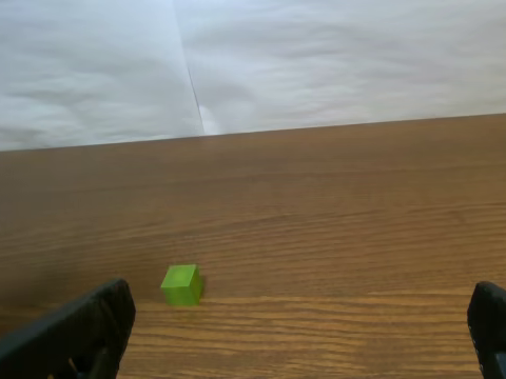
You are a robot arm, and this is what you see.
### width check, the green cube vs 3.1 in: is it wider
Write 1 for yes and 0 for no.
0

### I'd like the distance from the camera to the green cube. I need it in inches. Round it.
Approximately 12 in.

